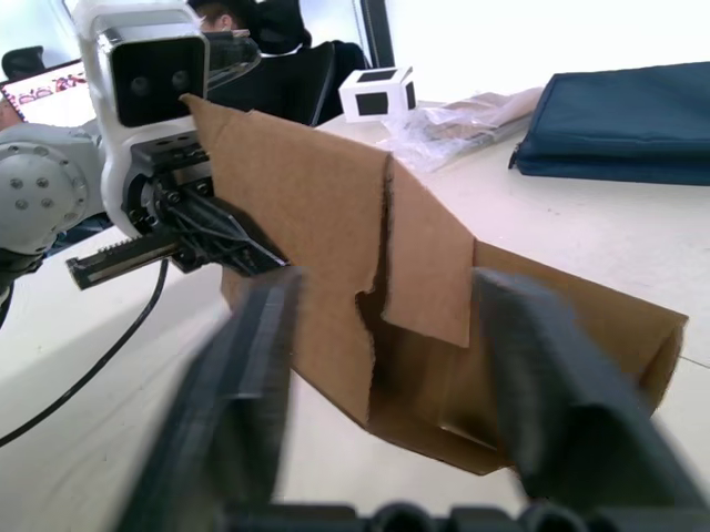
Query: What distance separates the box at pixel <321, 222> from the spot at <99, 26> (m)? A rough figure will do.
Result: Approx. 0.13 metres
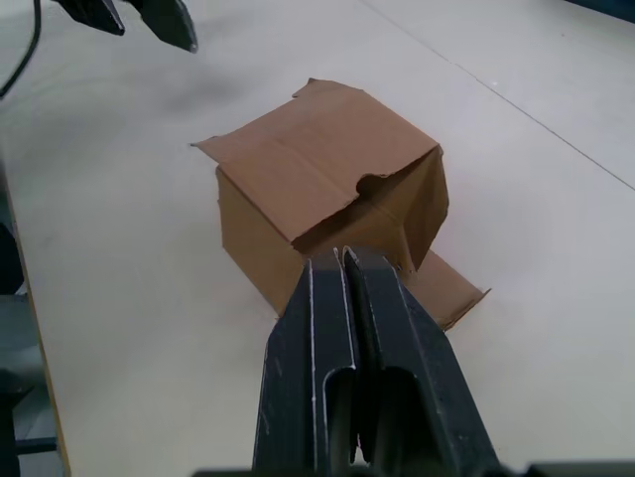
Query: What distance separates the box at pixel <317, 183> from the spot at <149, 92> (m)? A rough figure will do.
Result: Approx. 0.24 metres
